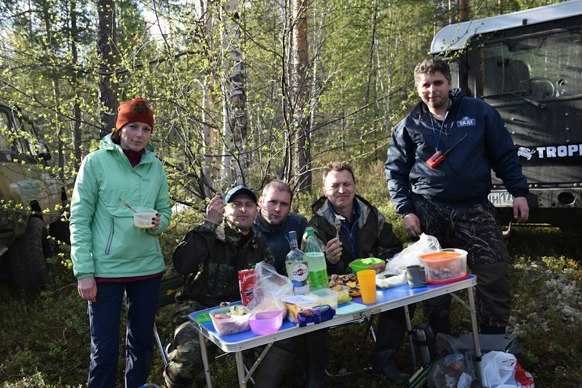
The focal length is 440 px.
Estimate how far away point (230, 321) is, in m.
2.04
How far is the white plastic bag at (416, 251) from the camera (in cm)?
272.9
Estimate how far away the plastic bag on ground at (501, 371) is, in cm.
261.3
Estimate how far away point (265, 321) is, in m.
1.97
